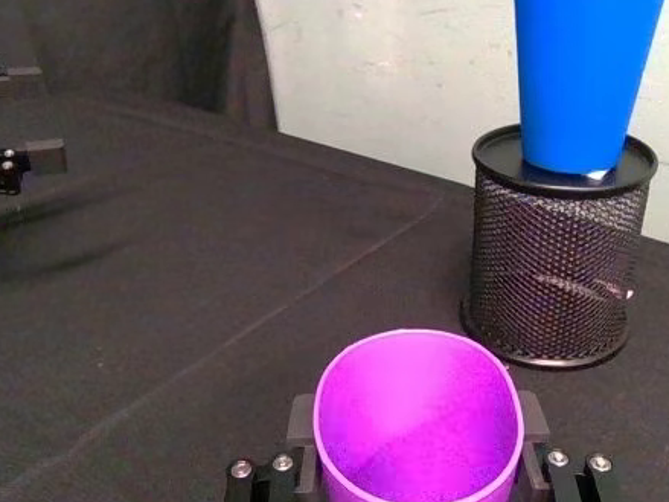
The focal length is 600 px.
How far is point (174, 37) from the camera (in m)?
0.911
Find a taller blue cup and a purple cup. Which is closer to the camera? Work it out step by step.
Taller blue cup: pixel (587, 20), depth ≈ 23.1 cm
Purple cup: pixel (418, 406), depth ≈ 17.6 cm
Compare the depths: 17.6 < 23.1
Closer: purple cup
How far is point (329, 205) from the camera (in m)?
0.470
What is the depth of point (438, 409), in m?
0.174
